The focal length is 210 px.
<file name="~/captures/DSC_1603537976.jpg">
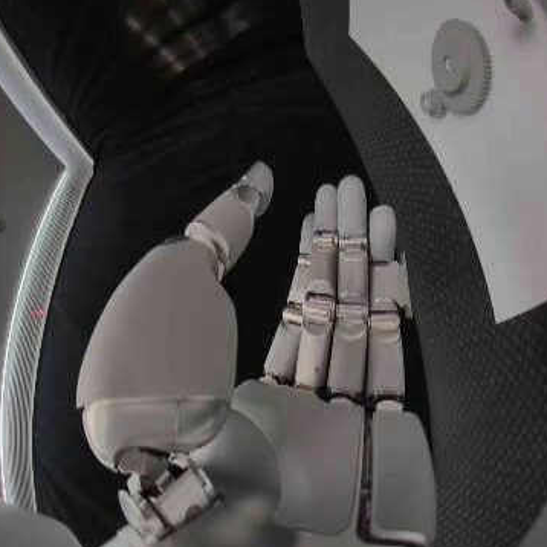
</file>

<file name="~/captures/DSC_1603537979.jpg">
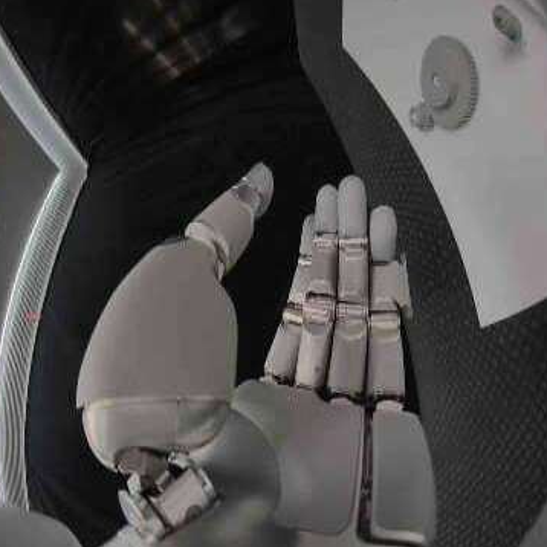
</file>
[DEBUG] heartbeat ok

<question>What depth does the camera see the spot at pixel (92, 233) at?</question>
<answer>115.4 cm</answer>
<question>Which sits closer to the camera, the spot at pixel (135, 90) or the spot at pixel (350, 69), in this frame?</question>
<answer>the spot at pixel (350, 69)</answer>
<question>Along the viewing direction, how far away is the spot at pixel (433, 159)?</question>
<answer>16.4 cm</answer>
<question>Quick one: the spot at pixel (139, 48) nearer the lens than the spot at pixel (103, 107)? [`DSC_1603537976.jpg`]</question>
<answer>yes</answer>
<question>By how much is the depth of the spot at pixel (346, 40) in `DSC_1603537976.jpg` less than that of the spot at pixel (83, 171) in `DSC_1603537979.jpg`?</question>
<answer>96.7 cm</answer>
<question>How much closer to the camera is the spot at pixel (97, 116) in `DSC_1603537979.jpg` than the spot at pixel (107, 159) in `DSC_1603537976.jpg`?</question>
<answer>27.6 cm</answer>
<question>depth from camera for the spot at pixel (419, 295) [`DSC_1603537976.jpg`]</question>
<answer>25.0 cm</answer>
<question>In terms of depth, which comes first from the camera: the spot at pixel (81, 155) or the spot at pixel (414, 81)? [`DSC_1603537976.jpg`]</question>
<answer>the spot at pixel (414, 81)</answer>
